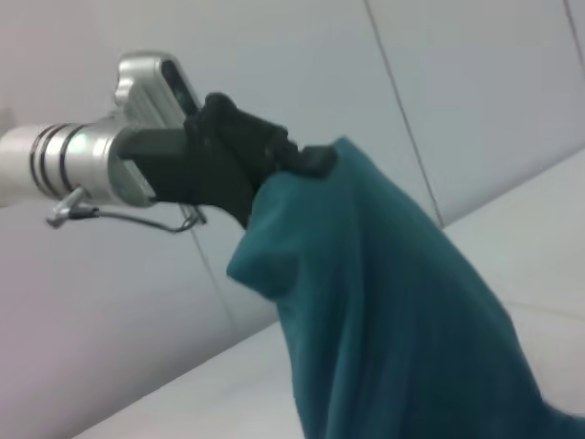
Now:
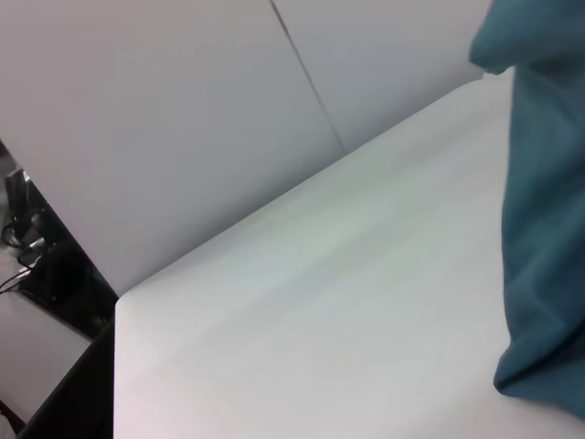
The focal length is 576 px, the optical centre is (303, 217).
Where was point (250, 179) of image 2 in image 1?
[137, 364]
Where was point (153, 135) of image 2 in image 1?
[35, 312]
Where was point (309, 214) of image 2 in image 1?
[193, 414]
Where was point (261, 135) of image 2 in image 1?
[154, 317]
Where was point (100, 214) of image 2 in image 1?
out of view
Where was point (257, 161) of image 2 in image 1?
[147, 345]
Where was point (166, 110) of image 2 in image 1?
[54, 287]
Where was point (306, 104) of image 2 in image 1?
[206, 288]
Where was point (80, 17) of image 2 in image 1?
out of view
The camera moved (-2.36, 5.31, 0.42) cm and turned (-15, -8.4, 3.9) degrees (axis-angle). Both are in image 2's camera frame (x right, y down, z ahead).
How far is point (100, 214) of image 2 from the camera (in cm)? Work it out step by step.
Match in image 1: out of view, so can't triangulate
Depth ≈ 83.8 cm
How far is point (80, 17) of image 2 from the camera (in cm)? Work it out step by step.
Match in image 1: out of view, so can't triangulate
Depth ≈ 76.8 cm
